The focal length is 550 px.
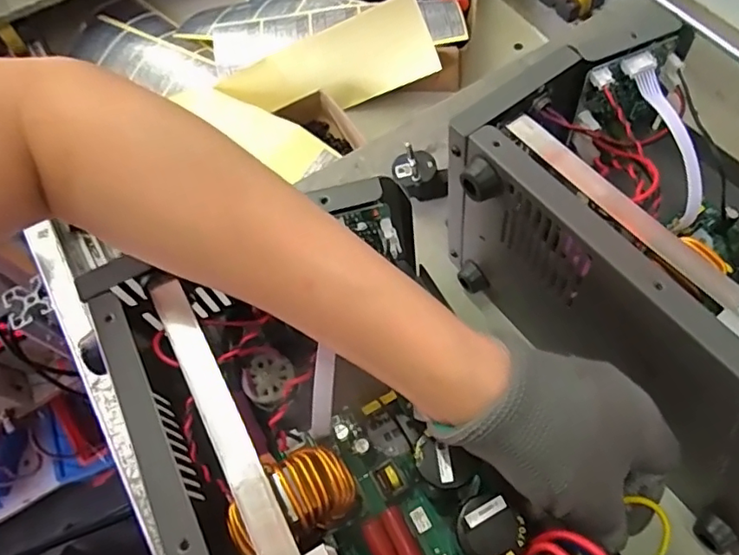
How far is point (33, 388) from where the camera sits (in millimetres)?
829

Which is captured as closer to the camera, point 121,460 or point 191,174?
point 191,174

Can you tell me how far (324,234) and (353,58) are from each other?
1.337 feet

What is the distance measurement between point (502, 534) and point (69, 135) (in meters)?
0.239

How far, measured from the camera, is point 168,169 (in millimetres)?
234

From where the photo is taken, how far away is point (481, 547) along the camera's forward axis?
22.4 centimetres

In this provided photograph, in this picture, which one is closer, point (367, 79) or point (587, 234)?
point (587, 234)

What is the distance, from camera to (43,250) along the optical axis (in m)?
0.483

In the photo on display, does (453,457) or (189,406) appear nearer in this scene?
(453,457)

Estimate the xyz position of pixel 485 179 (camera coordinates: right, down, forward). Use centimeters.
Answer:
(6.3, -5.3, 29.2)

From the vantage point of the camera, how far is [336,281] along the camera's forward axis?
21.6 centimetres

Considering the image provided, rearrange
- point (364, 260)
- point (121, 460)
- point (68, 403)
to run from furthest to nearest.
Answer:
point (68, 403)
point (121, 460)
point (364, 260)

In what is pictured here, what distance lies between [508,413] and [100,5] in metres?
0.783

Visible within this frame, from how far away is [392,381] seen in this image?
0.227m

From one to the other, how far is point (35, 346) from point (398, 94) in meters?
0.608

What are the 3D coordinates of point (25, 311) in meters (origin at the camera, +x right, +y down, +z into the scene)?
(-0.284, 0.028, 0.480)

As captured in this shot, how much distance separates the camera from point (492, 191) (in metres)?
0.296

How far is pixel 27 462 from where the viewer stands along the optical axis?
1.077 meters

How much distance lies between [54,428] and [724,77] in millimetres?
1164

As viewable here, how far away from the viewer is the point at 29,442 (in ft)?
3.436

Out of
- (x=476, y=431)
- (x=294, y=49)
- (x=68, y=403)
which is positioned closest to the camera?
(x=476, y=431)

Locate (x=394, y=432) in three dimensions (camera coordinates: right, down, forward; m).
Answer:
(0.014, 0.085, 0.302)

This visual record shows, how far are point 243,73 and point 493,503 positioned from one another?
0.515m
